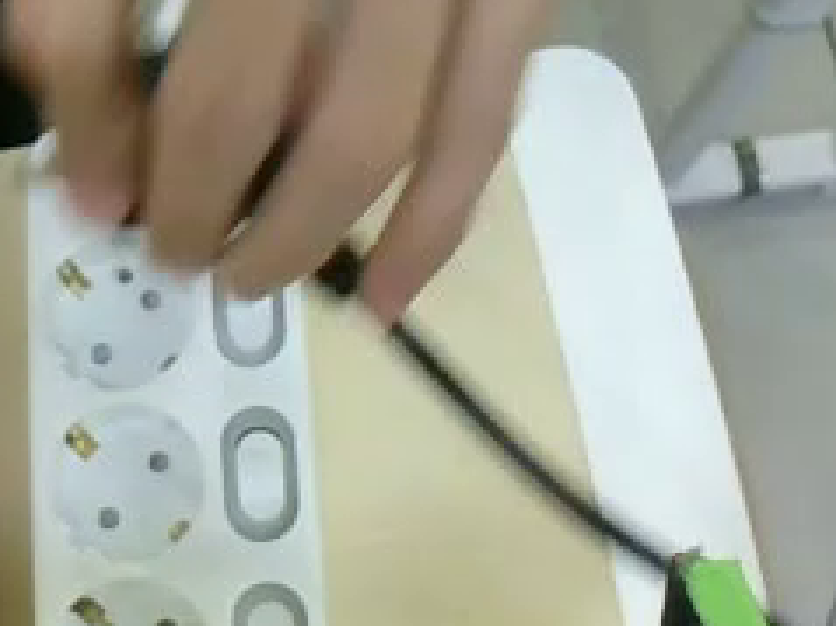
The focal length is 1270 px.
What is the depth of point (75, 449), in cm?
30.6
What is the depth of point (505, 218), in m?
0.348
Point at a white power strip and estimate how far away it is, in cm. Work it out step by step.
Pixel: (176, 480)
Edges: (33, 507), (313, 494)
Apparent span = √((313 − 33)² + (507 − 494)²) = 280 px
True span ≈ 6.9 cm
Depth = focal length × true span ÷ apparent span = 1270 × 6.9 ÷ 280 = 31.3 cm
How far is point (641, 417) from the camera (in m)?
0.332
